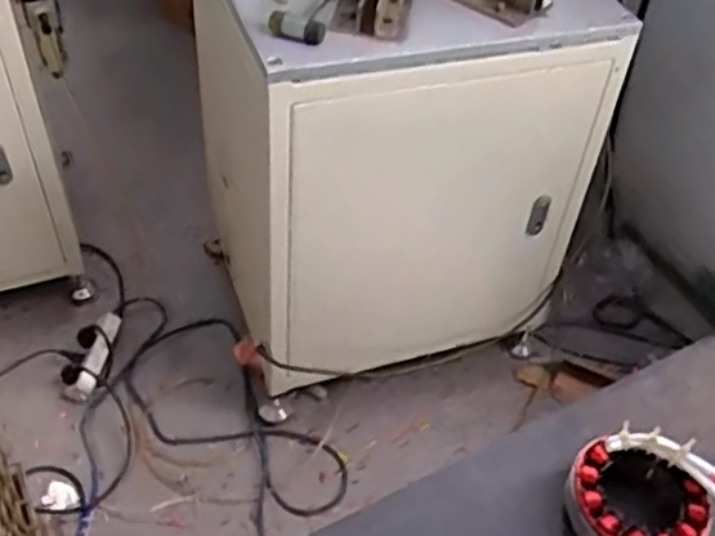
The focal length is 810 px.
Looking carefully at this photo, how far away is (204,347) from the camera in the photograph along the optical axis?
5.453ft

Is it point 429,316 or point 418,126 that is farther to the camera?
point 429,316

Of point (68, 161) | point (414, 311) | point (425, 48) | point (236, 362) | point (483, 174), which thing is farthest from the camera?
point (68, 161)

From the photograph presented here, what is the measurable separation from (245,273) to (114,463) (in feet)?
1.375

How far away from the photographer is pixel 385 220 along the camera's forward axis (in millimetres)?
1264

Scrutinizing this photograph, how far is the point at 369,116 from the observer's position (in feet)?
3.553

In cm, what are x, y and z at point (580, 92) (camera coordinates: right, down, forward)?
(32.5, -25.6, 116.1)

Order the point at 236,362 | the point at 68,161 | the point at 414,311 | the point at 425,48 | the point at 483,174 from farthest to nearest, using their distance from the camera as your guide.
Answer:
the point at 68,161, the point at 236,362, the point at 414,311, the point at 483,174, the point at 425,48

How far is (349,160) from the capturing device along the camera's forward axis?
1.144 metres

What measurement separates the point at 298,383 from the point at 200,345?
334 mm

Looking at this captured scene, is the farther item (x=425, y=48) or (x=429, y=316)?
(x=429, y=316)

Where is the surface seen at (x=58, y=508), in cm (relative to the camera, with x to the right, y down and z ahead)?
(-50.7, 40.6, 139.1)

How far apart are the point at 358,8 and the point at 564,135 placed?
0.395 m

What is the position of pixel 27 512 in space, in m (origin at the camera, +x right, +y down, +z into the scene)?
(-0.510, 0.377, 1.270)

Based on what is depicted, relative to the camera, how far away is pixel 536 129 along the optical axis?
1.201 metres

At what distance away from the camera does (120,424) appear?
1521mm

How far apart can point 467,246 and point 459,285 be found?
87mm

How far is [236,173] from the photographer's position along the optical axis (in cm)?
143.4

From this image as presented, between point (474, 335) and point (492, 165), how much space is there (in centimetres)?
39.6

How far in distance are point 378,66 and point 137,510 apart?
34.03 inches

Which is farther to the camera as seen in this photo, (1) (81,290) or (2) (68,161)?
(2) (68,161)

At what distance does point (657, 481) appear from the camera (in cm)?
56.1

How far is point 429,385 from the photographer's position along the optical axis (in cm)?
154.9
